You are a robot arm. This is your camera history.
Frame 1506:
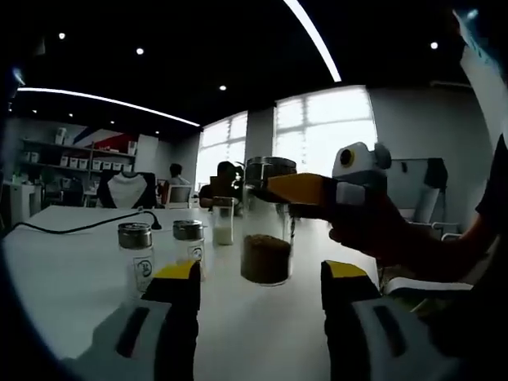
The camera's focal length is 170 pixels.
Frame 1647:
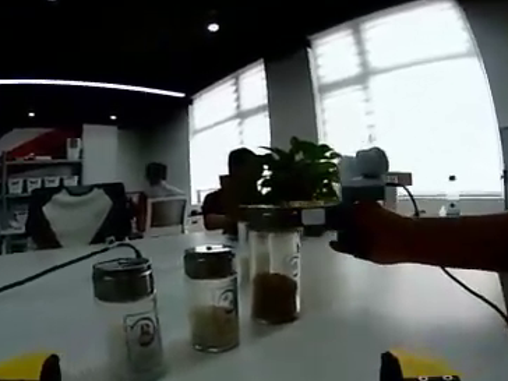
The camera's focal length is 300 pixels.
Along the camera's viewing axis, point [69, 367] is 17 cm out.
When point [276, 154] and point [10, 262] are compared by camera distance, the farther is point [276, 154].
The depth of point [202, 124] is 426 cm.
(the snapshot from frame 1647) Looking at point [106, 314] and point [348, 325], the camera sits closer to point [106, 314].
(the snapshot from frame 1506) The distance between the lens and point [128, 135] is 386 cm.
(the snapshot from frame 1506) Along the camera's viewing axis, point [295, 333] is 12 cm out.
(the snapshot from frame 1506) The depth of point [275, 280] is 14 cm.
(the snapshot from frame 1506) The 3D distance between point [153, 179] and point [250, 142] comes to 235 cm.
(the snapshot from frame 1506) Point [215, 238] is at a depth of 41 cm.
